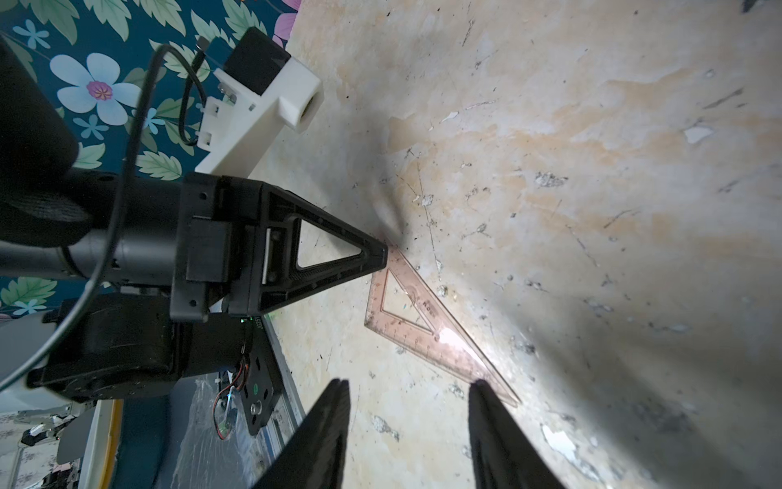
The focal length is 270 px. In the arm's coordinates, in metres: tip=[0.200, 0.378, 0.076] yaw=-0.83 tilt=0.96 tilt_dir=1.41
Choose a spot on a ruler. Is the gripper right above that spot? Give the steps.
Ruler: pixel (441, 342)
Spot straight below the gripper: (488, 366)
Error right in the image ≈ -0.029 m
Error up in the image ≈ 0.009 m
Image right, in the arm's axes = (cos(yaw), sin(yaw)) = (cos(-0.83), sin(-0.83)) = (0.675, -0.738)
Image up, in the arm's axes = (-sin(yaw), cos(yaw)) = (0.738, 0.675)
Move = error right × image right + error up × image up = -0.029 × (0.675, -0.738) + 0.009 × (0.738, 0.675) = (-0.013, 0.027) m
New position = tip + move = (0.200, 0.378) + (-0.013, 0.027) = (0.187, 0.405) m
Distance to move = √((-0.013)² + 0.027²) = 0.030 m
Lined up (within 0.02 m)? 0.030 ≥ 0.02, so no
